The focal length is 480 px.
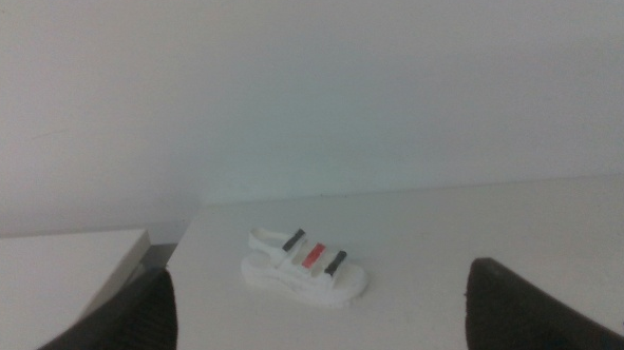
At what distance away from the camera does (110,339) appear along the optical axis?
3.37 inches

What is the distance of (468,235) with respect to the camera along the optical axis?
528mm

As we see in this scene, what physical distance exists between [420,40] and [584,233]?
0.923 feet

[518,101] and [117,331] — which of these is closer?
[117,331]

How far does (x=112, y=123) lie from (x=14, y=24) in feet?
0.53

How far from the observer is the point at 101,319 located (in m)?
0.09

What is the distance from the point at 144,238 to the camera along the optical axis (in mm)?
628

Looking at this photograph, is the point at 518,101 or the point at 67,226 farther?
the point at 67,226

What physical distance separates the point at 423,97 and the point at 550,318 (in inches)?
21.28

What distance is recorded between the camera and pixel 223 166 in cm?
65.9

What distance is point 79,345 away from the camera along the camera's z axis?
8.1 cm

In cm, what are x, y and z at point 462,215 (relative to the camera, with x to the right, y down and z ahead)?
(17.9, 4.8, 56.9)

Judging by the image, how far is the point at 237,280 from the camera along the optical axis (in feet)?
1.61

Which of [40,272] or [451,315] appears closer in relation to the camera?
[451,315]

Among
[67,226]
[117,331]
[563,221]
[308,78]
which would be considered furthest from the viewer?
[67,226]

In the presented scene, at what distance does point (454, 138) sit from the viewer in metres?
0.62

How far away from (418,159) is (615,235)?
0.24 m

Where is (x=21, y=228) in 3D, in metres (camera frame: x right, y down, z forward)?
(-0.432, 0.079, 0.712)

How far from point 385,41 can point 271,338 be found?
36.8cm

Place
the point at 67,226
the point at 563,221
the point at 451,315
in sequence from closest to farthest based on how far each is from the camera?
1. the point at 451,315
2. the point at 563,221
3. the point at 67,226

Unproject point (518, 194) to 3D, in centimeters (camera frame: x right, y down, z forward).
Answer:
(25.9, 2.5, 60.1)

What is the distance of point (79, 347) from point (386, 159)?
0.58 meters

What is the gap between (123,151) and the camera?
65.6 centimetres
